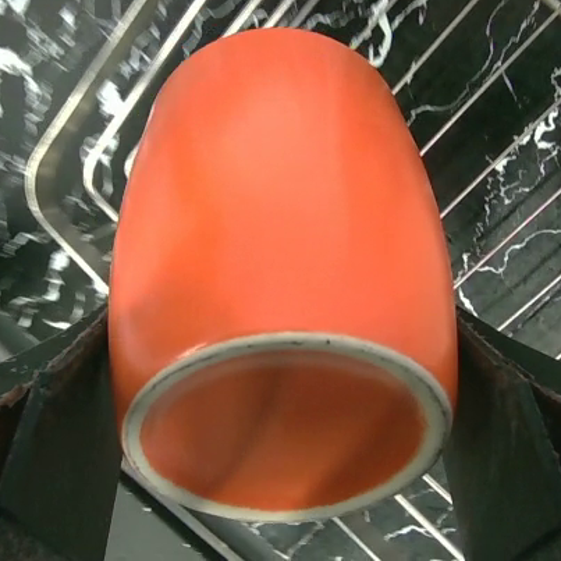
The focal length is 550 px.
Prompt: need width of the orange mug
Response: Approx. 0.065 metres

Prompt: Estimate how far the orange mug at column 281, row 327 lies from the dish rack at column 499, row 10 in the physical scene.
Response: Approx. 0.253 metres

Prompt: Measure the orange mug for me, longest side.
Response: Approx. 0.113 metres

